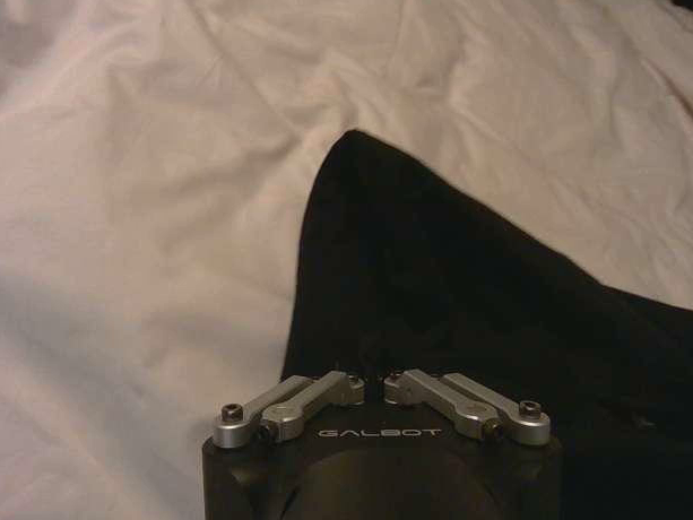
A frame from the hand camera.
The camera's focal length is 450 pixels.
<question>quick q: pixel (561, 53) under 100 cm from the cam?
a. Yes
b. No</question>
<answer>a</answer>
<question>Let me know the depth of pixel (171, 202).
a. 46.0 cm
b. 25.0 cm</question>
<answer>b</answer>
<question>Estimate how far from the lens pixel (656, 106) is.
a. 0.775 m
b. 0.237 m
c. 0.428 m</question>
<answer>a</answer>
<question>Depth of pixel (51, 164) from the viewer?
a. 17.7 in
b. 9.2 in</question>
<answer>b</answer>
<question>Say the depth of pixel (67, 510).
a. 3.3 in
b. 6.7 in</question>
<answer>b</answer>
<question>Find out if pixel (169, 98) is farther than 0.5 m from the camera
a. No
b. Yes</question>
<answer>a</answer>
